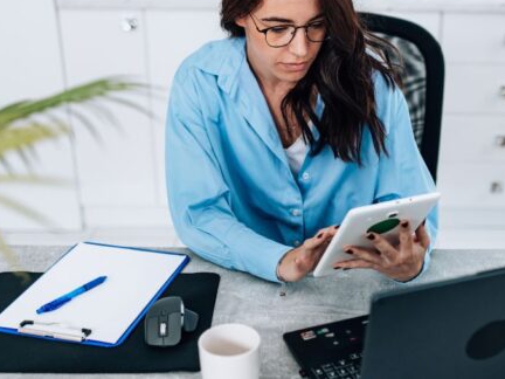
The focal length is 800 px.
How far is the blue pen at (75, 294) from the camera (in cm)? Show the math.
Opposite edges: (37, 313), (107, 277)
True size across the view ≈ 12.4 cm
Size in pixels = √((107 − 37)² + (313 − 277)²) = 79 px
Distance from the camera = focal length × true size ÷ size in pixels = 800 × 12.4 ÷ 79 = 125.6 cm
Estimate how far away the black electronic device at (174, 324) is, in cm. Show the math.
Opposite edges: (143, 321), (198, 321)
True size across the view ≈ 8.1 cm
Size in pixels = 198 − 143 = 55 px
Distance from the camera = focal length × true size ÷ size in pixels = 800 × 8.1 ÷ 55 = 117.8 cm
